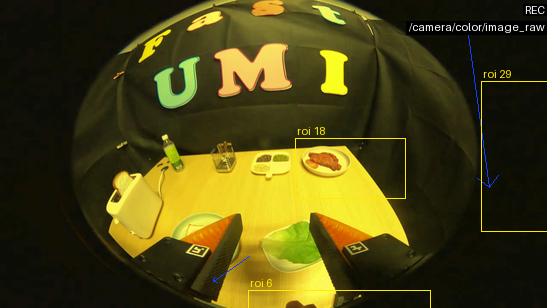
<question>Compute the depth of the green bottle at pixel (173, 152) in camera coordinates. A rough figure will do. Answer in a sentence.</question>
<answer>From the lens, the green bottle at pixel (173, 152) is about 54 cm away.</answer>
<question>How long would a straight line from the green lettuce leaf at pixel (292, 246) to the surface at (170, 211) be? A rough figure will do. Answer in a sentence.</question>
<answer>Between the green lettuce leaf at pixel (292, 246) and the surface at (170, 211), the distance is 44 cm.</answer>
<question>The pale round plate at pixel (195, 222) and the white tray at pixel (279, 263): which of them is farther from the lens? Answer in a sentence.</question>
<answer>Of the pair the pale round plate at pixel (195, 222) and the white tray at pixel (279, 263), the one farther out is the pale round plate.</answer>
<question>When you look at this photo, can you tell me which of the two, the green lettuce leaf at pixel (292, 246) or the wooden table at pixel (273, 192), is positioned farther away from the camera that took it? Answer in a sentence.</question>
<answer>Of the green lettuce leaf at pixel (292, 246) and the wooden table at pixel (273, 192), the camera is farther from the wooden table.</answer>
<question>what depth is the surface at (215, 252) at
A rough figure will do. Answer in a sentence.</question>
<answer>In camera coordinates, the surface at (215, 252) has a depth of 7 cm.</answer>
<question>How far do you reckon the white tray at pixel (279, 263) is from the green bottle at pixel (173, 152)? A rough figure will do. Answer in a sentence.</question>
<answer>A straight line from the white tray at pixel (279, 263) to the green bottle at pixel (173, 152) would be 67 cm long.</answer>
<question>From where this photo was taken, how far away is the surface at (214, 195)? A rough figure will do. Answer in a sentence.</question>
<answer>Relative to the camera, the surface at (214, 195) sits at a depth of 45 cm.</answer>
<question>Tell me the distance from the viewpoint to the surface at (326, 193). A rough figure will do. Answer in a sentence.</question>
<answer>In this image, the depth of the surface at (326, 193) is roughly 43 cm.</answer>
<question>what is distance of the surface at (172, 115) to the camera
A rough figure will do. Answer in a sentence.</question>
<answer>The depth at the surface at (172, 115) is 62 cm.</answer>
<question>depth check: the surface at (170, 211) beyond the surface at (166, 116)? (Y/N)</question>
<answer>N</answer>
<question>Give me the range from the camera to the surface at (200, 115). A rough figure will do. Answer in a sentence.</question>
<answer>The distance from the camera to the surface at (200, 115) comes out to 64 cm.</answer>
